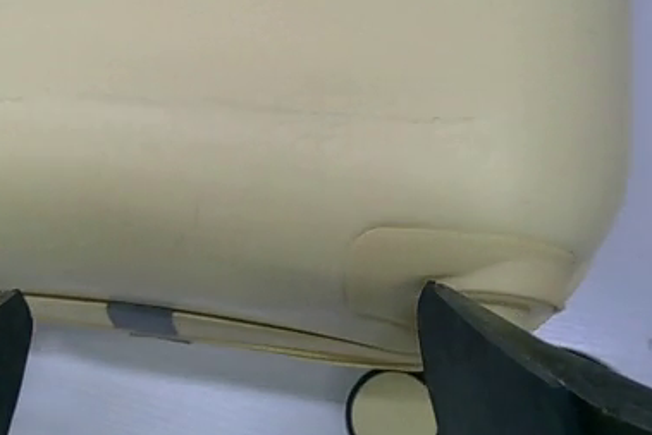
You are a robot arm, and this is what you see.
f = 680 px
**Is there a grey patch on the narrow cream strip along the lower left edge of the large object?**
Yes, there is a grey patch on that strip.

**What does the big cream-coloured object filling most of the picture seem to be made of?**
Smooth hard plastic

**Q: lateral offset of the wheel at (394, 415) from the end effector's fingertips. Answer in meters. Use signs: + is right.**
0.077

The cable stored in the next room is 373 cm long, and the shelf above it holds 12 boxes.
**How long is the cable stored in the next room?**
373 cm

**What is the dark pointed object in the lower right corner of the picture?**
A gripper finger

